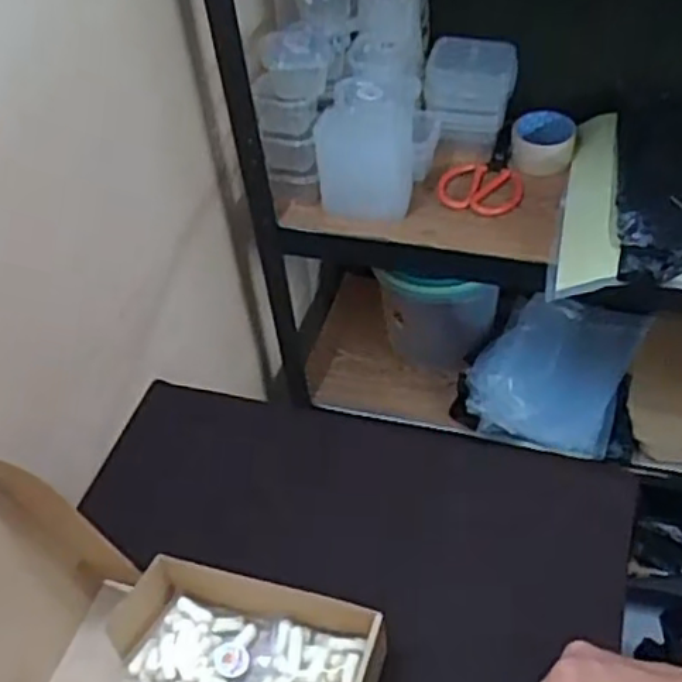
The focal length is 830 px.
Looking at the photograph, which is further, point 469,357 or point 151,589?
point 469,357

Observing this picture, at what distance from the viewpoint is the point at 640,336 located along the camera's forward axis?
1226 millimetres

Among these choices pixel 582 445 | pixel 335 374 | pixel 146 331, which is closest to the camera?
pixel 146 331

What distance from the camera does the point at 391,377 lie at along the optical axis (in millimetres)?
1321

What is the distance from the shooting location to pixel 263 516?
0.77m

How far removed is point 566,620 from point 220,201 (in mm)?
654

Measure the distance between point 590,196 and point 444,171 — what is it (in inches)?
8.26

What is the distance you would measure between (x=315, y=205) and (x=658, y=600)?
0.93 meters

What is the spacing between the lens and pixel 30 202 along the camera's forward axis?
2.771 feet

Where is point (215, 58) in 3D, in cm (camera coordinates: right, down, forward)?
(-13.7, -30.9, 91.3)

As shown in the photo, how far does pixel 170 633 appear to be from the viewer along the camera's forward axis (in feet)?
2.45

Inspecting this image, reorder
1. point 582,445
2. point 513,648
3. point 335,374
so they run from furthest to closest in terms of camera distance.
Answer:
1. point 335,374
2. point 582,445
3. point 513,648

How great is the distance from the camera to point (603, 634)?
2.408ft

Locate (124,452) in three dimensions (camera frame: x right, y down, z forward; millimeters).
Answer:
(-212, 110, 844)

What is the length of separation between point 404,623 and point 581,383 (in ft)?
1.84

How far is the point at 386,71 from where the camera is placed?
3.265 ft

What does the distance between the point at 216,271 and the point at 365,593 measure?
507mm

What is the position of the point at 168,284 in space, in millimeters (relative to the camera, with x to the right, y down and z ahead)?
(-209, -69, 1031)

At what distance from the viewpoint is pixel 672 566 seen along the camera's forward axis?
141.5 cm

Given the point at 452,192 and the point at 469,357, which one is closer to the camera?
the point at 452,192

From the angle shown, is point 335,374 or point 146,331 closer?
point 146,331

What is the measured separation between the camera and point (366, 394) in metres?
1.32

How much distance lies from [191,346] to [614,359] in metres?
0.61
